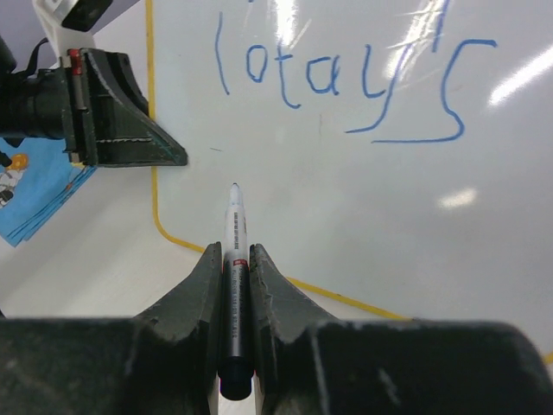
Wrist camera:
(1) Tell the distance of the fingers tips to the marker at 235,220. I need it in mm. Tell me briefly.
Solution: Right now, the marker at 235,220 is 28 mm from the gripper tips.
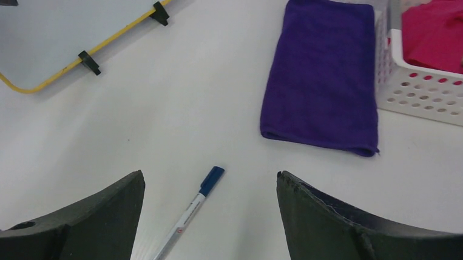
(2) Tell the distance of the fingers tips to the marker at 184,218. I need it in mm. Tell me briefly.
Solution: Right now, the marker at 184,218 is 160 mm from the gripper tips.
